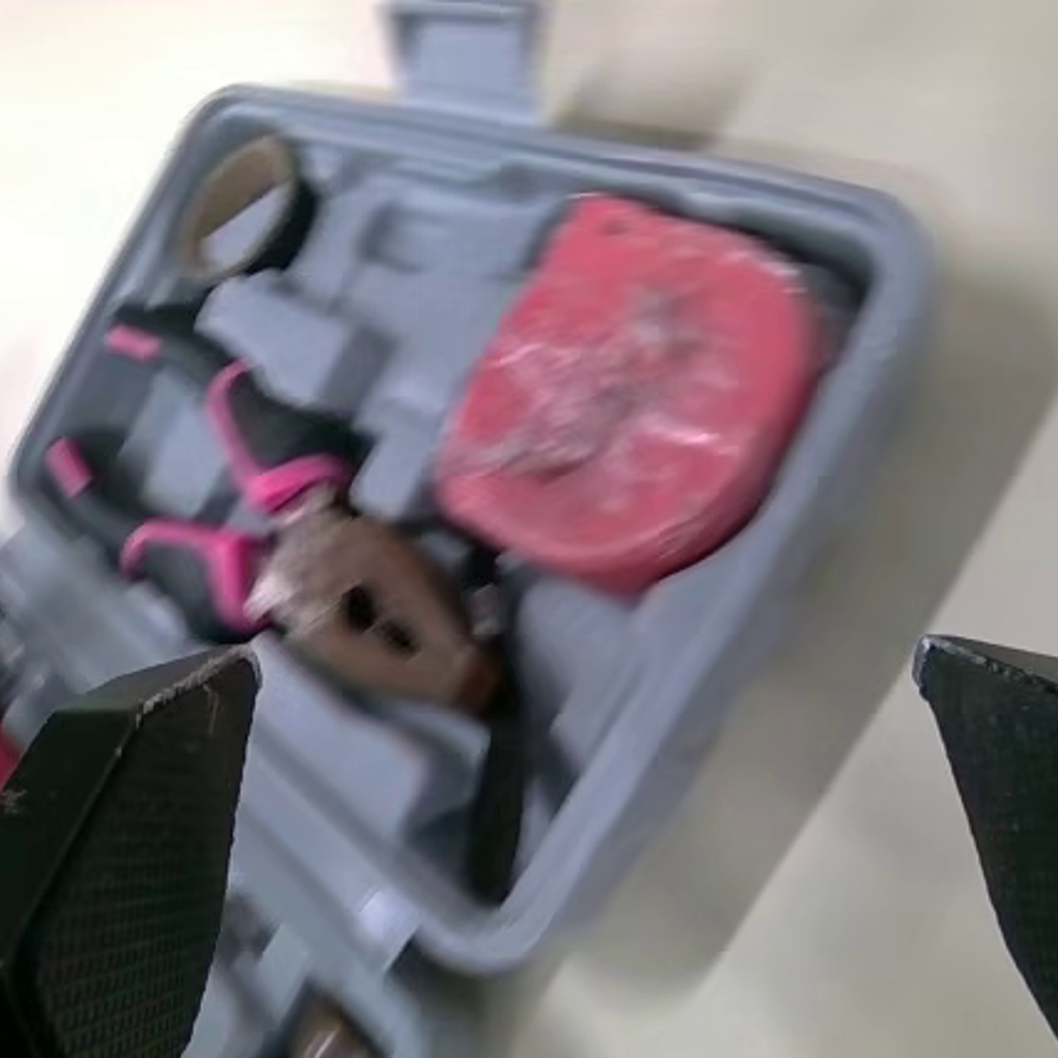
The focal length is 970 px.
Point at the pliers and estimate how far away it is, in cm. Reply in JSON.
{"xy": [338, 583], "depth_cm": 17.8}
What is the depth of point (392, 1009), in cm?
15.2
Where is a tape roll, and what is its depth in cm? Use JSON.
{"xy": [241, 209], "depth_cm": 24.5}
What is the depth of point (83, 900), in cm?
6.2
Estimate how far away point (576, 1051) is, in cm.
14.2
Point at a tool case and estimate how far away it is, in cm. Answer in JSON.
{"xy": [895, 261], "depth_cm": 12.8}
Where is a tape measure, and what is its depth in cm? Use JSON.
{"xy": [638, 397], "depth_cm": 14.8}
